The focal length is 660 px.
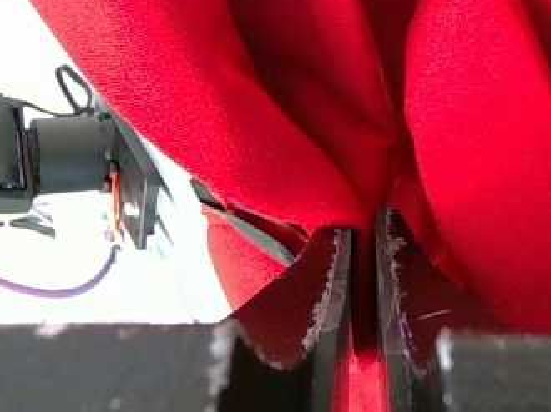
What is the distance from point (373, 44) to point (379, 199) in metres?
0.038

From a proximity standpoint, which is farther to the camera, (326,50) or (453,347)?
(326,50)

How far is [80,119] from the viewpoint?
55.3 centimetres

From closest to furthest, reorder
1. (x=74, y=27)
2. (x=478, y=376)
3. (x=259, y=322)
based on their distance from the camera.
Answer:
(x=478, y=376) < (x=259, y=322) < (x=74, y=27)

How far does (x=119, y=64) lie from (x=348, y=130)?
2.24 inches

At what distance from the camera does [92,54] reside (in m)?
0.140

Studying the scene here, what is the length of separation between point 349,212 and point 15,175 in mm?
426

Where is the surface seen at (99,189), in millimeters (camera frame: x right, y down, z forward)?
(-147, -15, 581)

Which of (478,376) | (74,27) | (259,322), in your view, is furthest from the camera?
(74,27)

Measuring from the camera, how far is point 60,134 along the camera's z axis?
1.776ft

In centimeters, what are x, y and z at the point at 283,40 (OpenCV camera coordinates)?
(0.2, -4.3, 16.8)

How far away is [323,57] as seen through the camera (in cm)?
16.2

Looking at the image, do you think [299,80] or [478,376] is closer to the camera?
[478,376]

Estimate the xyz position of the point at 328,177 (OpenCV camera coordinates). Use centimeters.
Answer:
(1.2, -0.7, 15.1)

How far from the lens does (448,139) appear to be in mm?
133

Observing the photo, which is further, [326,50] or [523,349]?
[326,50]

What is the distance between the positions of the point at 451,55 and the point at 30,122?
0.471 meters

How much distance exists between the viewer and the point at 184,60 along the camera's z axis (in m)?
0.138

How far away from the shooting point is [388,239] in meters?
0.129

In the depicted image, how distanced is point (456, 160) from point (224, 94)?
0.051 m

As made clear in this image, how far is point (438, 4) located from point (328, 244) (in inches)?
2.19

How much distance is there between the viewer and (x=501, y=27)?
0.124 metres

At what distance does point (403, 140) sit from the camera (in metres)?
0.158
